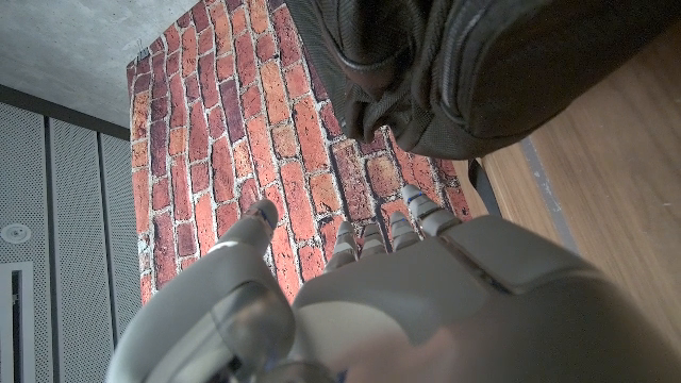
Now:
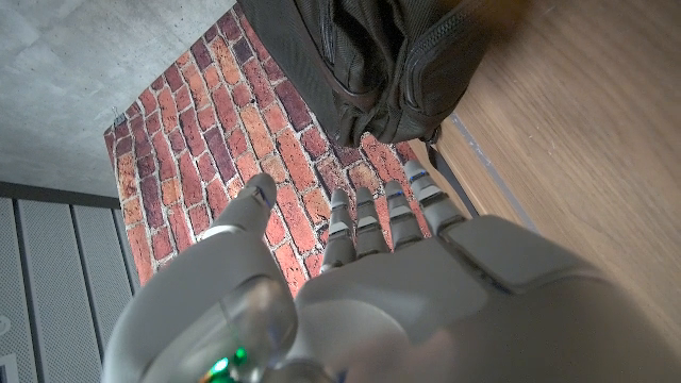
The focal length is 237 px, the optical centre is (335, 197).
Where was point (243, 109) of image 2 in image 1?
[264, 63]
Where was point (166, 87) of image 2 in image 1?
[191, 26]
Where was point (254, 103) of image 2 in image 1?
[277, 59]
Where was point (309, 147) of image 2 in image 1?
[327, 123]
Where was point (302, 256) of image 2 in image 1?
[297, 245]
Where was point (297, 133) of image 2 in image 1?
[317, 103]
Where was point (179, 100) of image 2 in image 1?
[202, 42]
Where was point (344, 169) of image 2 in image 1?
[362, 158]
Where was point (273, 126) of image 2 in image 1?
[293, 90]
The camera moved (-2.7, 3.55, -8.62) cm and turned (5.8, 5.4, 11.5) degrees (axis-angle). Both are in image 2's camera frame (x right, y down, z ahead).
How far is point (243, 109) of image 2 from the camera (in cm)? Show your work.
Match in image 1: (264, 63)
Lens distortion: small, but non-square pixels can throw off triangulation
Depth: about 77.3 cm
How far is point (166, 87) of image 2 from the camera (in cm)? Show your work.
Match in image 1: (191, 26)
Lens distortion: small, but non-square pixels can throw off triangulation
Depth: about 90.2 cm
